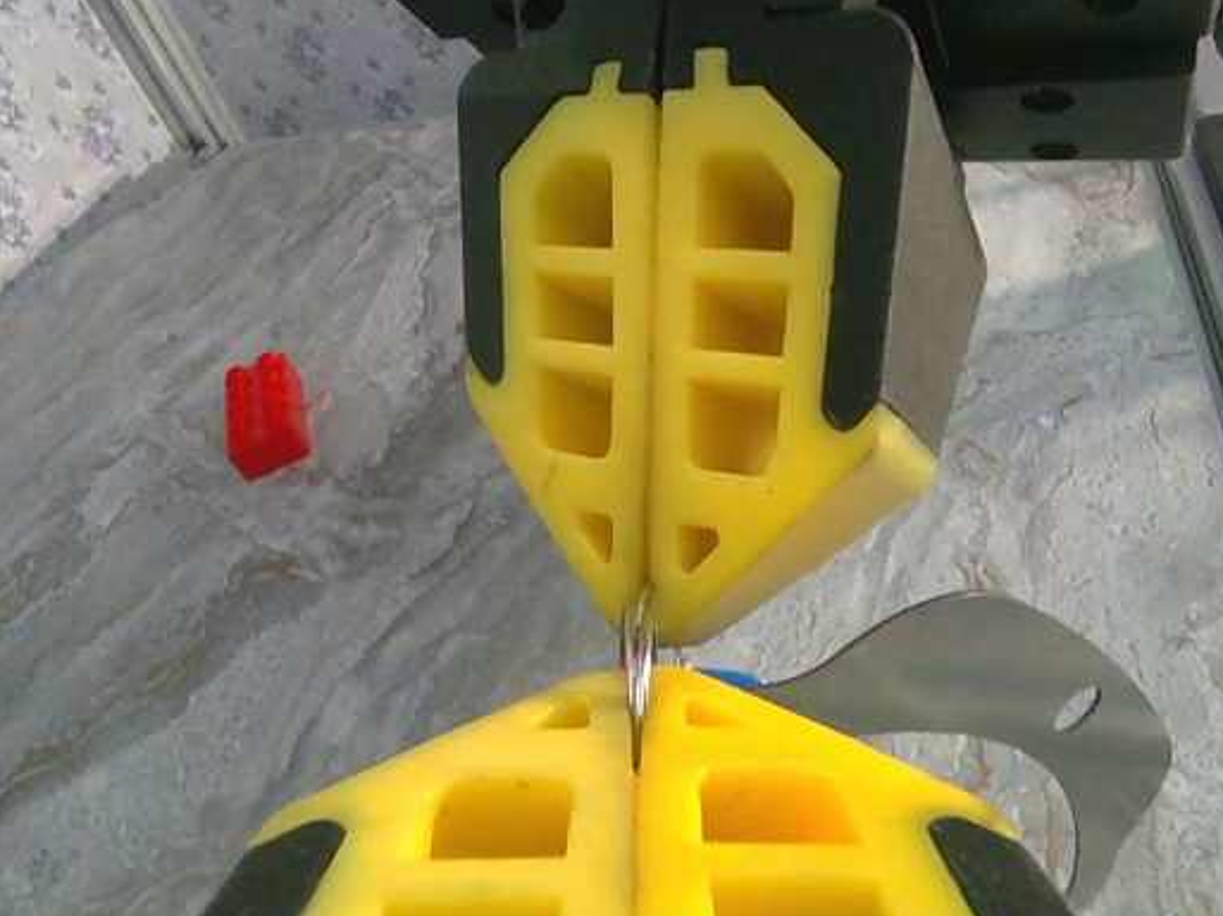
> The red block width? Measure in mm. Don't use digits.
thirty-seven millimetres
